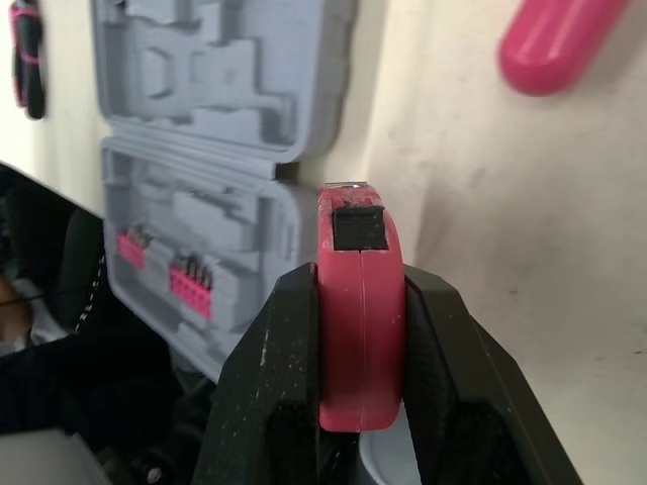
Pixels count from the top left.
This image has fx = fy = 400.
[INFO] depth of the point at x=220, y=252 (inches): 8.3
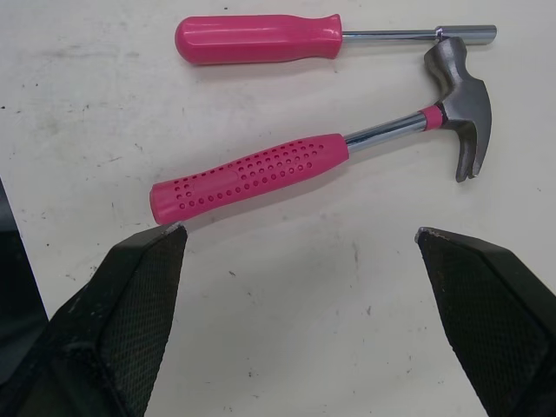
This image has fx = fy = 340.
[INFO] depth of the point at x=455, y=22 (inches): 7.7
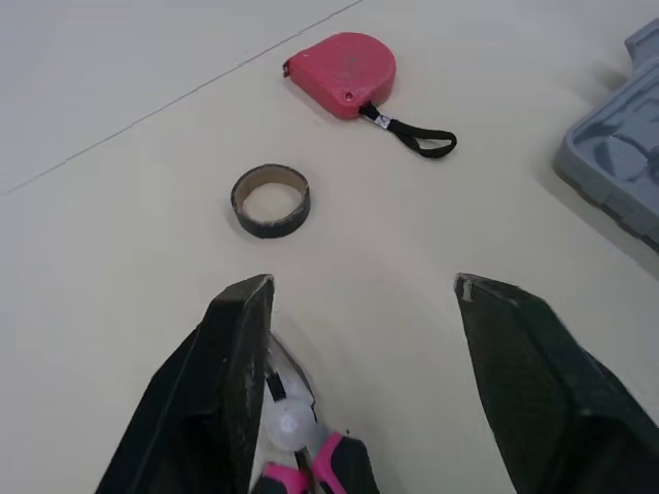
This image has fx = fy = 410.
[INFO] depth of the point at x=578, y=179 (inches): 8.8
